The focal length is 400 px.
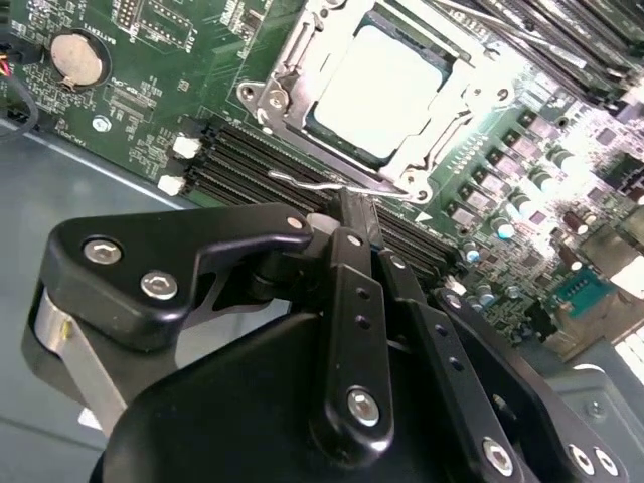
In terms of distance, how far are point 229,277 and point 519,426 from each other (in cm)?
7.7

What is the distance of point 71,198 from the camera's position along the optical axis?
0.562ft

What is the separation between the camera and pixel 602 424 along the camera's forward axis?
6.69 inches

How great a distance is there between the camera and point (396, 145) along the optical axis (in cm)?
17.6

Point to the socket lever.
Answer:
[335,186]

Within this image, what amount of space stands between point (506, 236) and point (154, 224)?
17.0cm

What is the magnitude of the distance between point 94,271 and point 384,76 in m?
0.133

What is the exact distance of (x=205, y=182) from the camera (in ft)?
0.624

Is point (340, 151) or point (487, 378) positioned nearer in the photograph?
point (487, 378)

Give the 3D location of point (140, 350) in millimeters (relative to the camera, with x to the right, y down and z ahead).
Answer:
(-32, 20, 71)

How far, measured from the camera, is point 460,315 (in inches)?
4.32

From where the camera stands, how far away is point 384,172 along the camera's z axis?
183mm

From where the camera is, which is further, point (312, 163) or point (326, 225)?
point (312, 163)

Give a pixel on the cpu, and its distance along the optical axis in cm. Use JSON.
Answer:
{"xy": [381, 91], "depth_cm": 16.3}

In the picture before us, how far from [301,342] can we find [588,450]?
6.2cm

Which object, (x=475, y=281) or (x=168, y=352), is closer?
(x=168, y=352)

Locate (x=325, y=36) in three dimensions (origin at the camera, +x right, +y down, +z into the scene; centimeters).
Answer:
(0.2, -7.9, 15.4)

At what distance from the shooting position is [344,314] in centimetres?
8.2

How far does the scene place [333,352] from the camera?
0.233 feet
